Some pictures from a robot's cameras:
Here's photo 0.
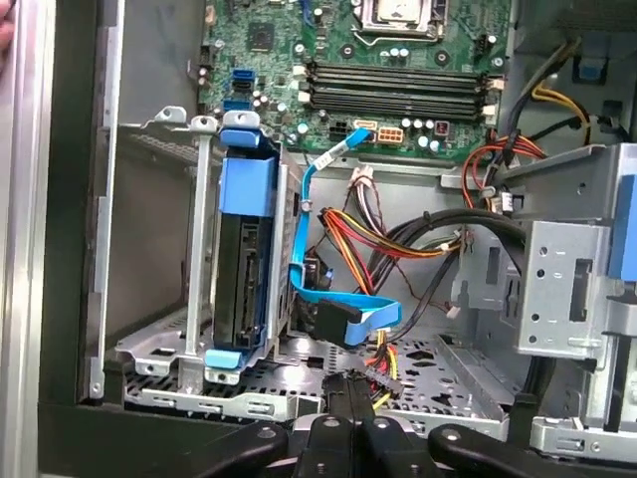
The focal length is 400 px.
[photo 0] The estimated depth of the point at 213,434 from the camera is 178 millimetres.
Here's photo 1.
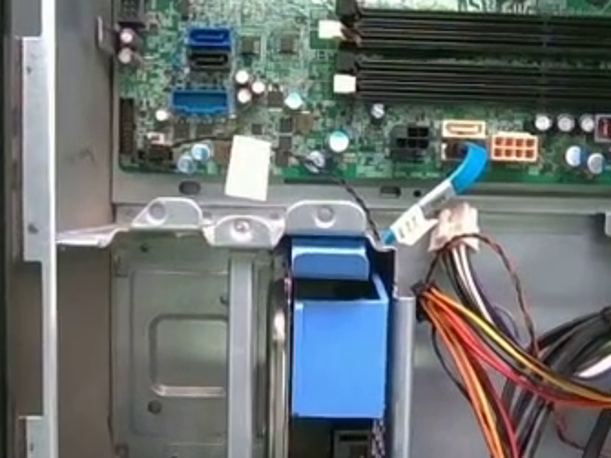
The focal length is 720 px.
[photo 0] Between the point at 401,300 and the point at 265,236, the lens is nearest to the point at 265,236.
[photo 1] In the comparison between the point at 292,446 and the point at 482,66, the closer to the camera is the point at 292,446.
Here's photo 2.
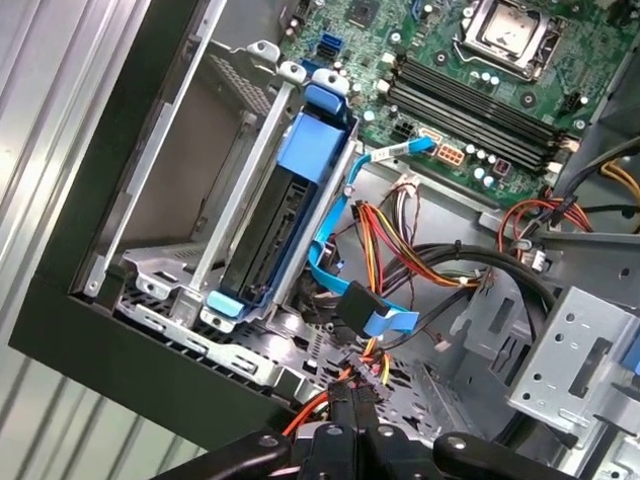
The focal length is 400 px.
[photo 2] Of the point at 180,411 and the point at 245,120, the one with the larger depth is the point at 245,120.
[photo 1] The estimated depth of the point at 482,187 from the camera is 307 millimetres.
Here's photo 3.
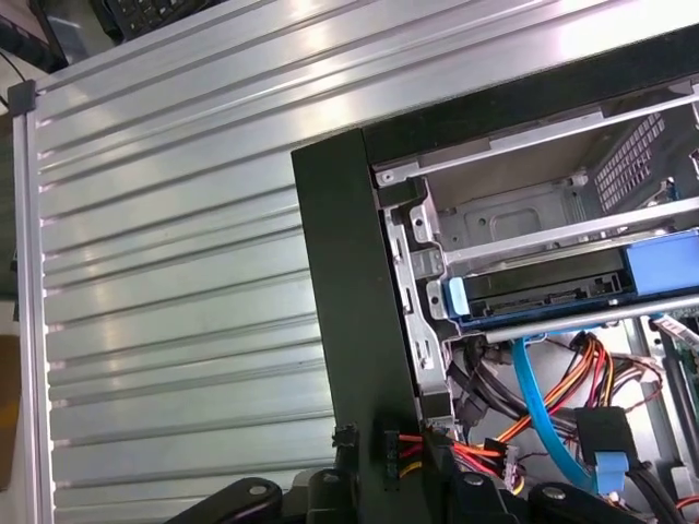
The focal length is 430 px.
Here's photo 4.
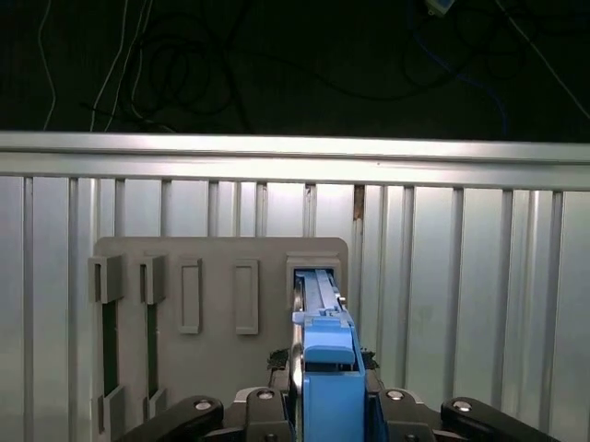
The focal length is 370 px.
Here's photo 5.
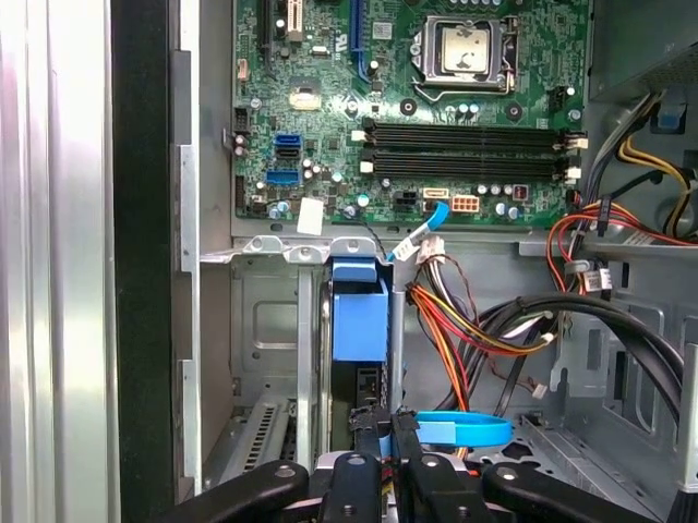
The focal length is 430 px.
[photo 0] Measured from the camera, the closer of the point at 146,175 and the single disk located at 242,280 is the single disk located at 242,280.
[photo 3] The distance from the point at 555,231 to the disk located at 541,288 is 25 millimetres.
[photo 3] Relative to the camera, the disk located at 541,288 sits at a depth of 184 millimetres.
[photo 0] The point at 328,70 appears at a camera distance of 311 millimetres.
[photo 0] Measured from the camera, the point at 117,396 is 183 millimetres away.
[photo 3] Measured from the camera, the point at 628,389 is 297 millimetres away.
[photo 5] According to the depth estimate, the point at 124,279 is 147 millimetres from the camera.
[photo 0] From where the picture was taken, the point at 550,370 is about 190 millimetres away.
